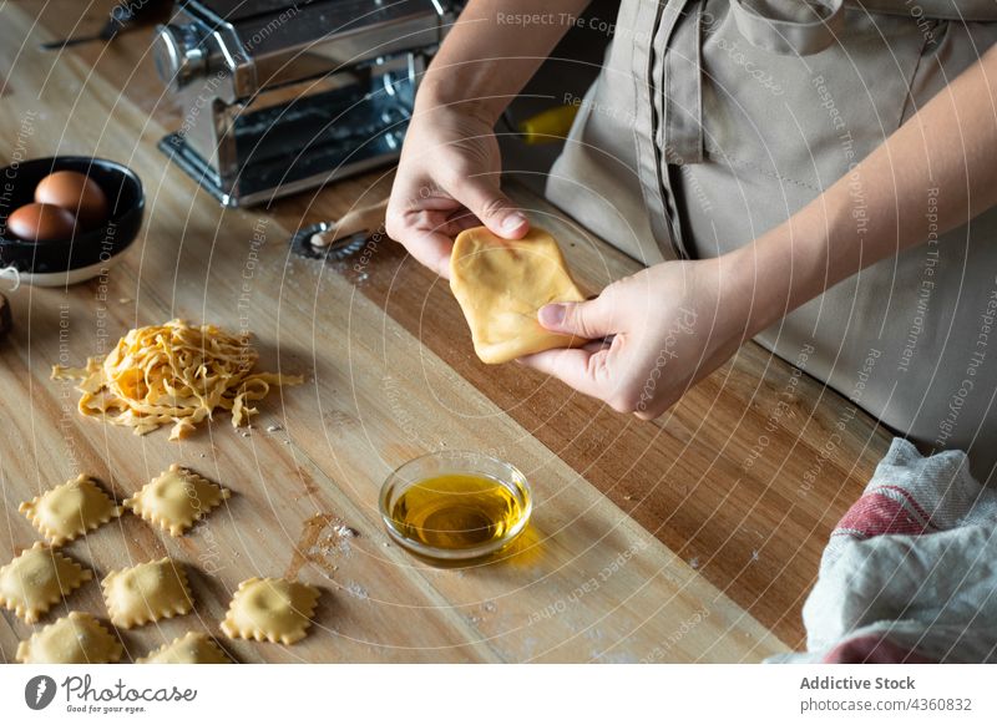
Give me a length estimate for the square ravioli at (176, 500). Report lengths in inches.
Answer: 2.5 inches
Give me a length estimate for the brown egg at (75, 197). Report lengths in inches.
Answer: 2.1 inches
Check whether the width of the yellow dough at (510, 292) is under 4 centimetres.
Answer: no
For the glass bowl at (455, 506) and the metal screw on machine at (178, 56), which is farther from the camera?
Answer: the metal screw on machine
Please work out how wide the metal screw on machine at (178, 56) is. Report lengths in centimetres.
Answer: 4.7 centimetres
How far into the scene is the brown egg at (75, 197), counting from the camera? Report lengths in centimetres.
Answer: 115.4 centimetres
